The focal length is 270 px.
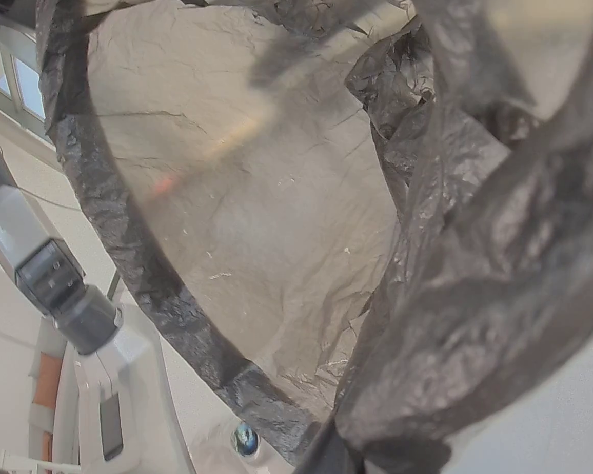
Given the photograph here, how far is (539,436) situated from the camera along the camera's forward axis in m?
0.214

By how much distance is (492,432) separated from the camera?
0.269 metres

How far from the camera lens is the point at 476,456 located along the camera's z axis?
0.871 ft

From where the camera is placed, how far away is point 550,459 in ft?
0.602

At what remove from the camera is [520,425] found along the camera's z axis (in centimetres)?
24.3
